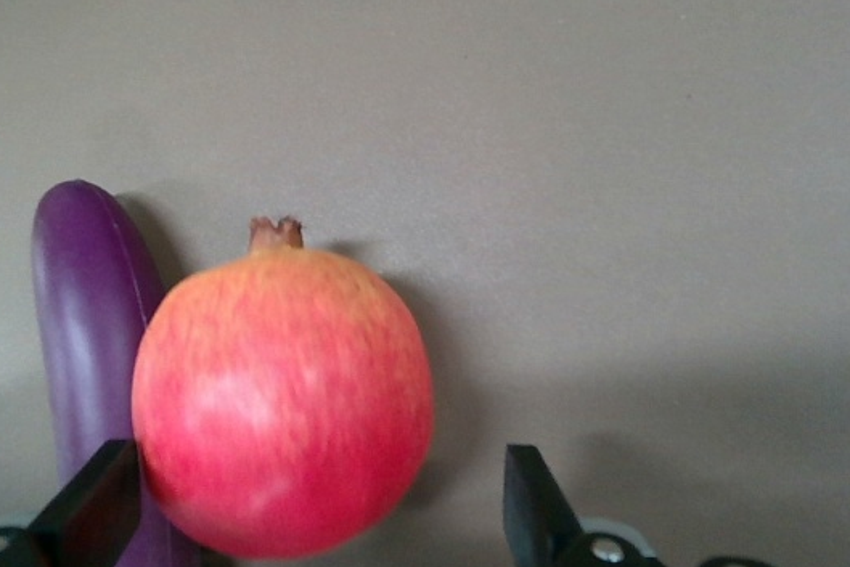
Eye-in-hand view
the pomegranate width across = 0.08 m
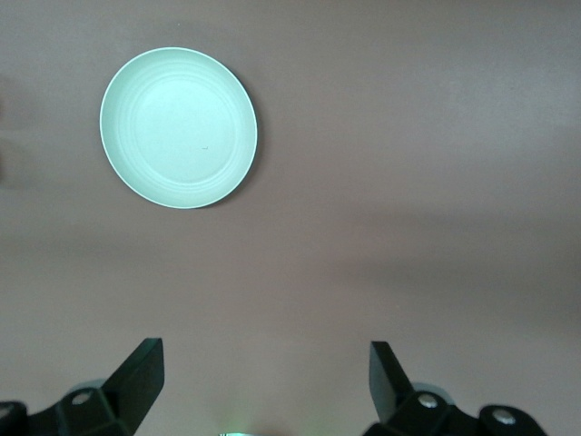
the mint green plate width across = 0.23 m
